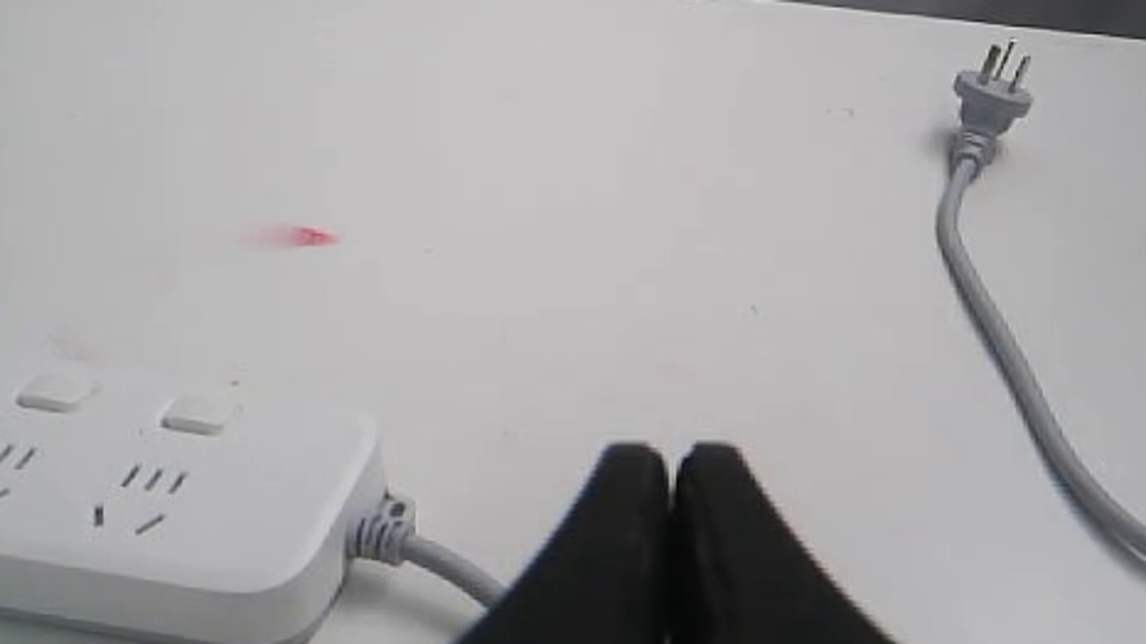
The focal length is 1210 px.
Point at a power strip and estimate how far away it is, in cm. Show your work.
Location: (129, 502)
Edges: (90, 626), (135, 372)
Size in the image = sqrt((135 - 90)**2 + (626 - 372)**2) = 258 px
Actual size ~ 6.8 cm
Depth = focal length * actual size / size in the image = 1210 * 6.8 / 258 = 31.9 cm
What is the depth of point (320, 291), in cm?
43.1
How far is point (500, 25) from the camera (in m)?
0.627
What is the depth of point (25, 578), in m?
0.303
